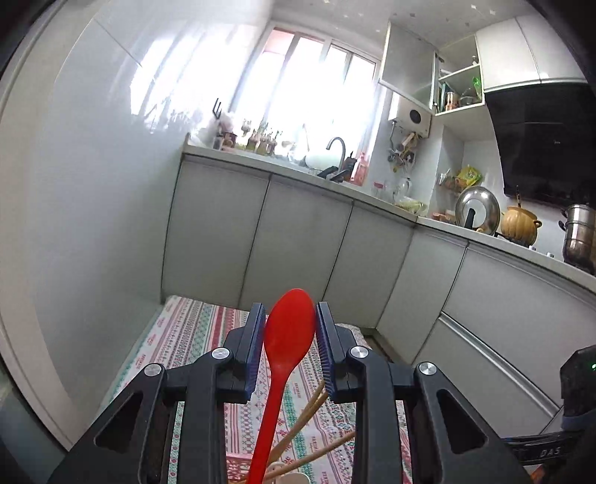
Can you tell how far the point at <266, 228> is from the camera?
roughly 100.3 cm

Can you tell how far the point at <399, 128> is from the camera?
roughly 146.6 cm

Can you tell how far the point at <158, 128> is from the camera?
roughly 54.8 cm

